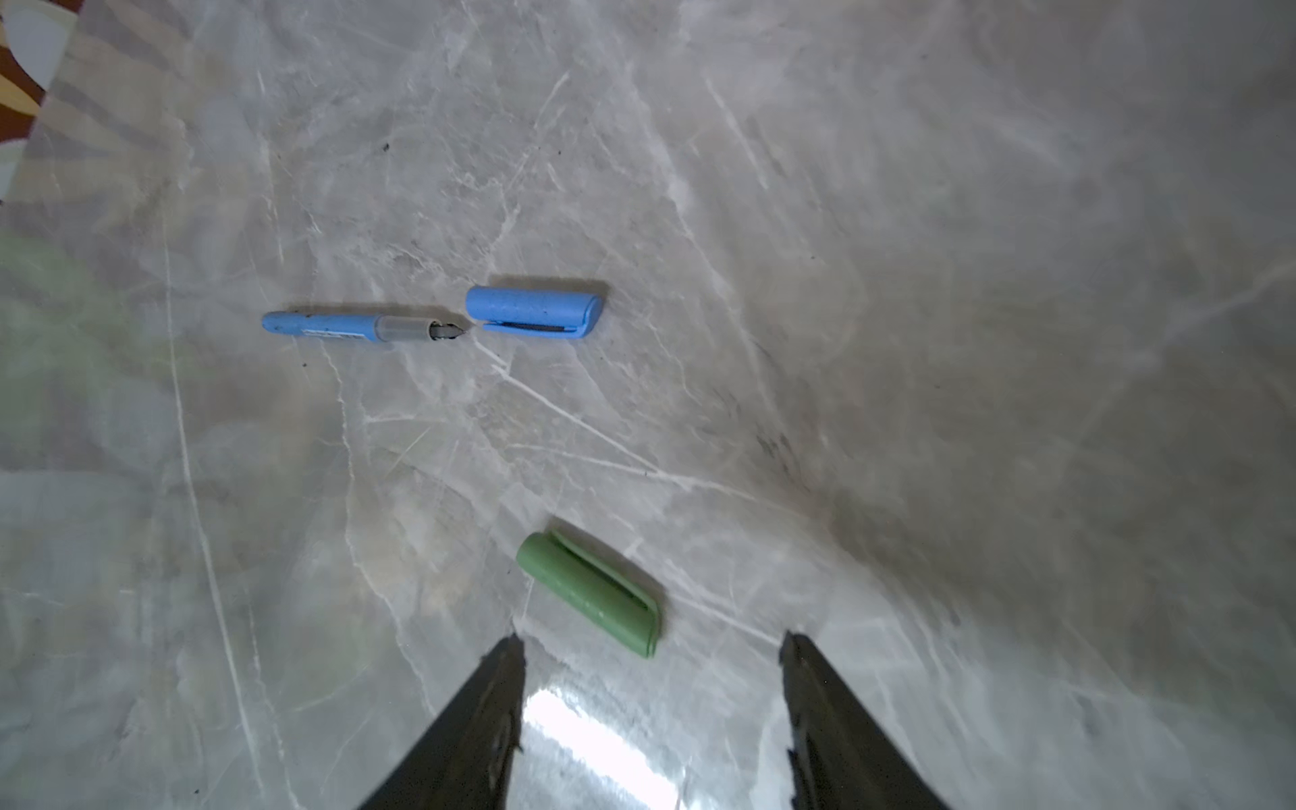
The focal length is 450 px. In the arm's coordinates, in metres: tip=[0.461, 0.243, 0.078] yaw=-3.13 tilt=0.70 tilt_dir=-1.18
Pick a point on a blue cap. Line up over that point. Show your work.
Blue cap: pixel (534, 312)
Going straight down, the gripper lands at: (704, 597)
Error right in the picture ≈ -0.063 m
Error up in the picture ≈ 0.098 m
Picture right, in the arm's axes = (cos(yaw), sin(yaw)) = (cos(-3.13), sin(-3.13)) = (-1.000, -0.012)
Picture up, in the arm's axes = (-sin(yaw), cos(yaw)) = (0.012, -1.000)
Move = error right × picture right + error up × picture up = -0.063 × (-1.000, -0.012) + 0.098 × (0.012, -1.000) = (0.064, -0.097) m
Goal = tip + move = (0.461, 0.243) + (0.064, -0.097) = (0.525, 0.146) m
Length of the move = √(0.064² + (-0.097)²) = 0.116 m
Lined up before moving (within 0.02 m)? 0.116 ≥ 0.02, so no
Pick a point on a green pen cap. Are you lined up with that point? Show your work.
Green pen cap: pixel (588, 592)
Going straight down, the gripper lands at: (704, 597)
Error right in the picture ≈ -0.039 m
Error up in the picture ≈ 0.000 m
Picture right, in the arm's axes = (cos(yaw), sin(yaw)) = (cos(-3.13), sin(-3.13)) = (-1.000, -0.012)
Picture up, in the arm's axes = (-sin(yaw), cos(yaw)) = (0.012, -1.000)
Move = error right × picture right + error up × picture up = -0.039 × (-1.000, -0.012) + 0.000 × (0.012, -1.000) = (0.039, 0.000) m
Goal = tip + move = (0.461, 0.243) + (0.039, 0.000) = (0.500, 0.243) m
Length of the move = √(0.039² + 0.000²) = 0.039 m
Lined up (within 0.02 m)? 0.039 ≥ 0.02, so no
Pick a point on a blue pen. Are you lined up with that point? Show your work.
Blue pen: pixel (357, 327)
Going straight down, the gripper lands at: (704, 597)
Error right in the picture ≈ -0.156 m
Error up in the picture ≈ 0.101 m
Picture right, in the arm's axes = (cos(yaw), sin(yaw)) = (cos(-3.13), sin(-3.13)) = (-1.000, -0.012)
Picture up, in the arm's axes = (-sin(yaw), cos(yaw)) = (0.012, -1.000)
Move = error right × picture right + error up × picture up = -0.156 × (-1.000, -0.012) + 0.101 × (0.012, -1.000) = (0.157, -0.099) m
Goal = tip + move = (0.461, 0.243) + (0.157, -0.099) = (0.618, 0.144) m
Length of the move = √(0.157² + (-0.099)²) = 0.186 m
Lined up (within 0.02 m)? 0.186 ≥ 0.02, so no
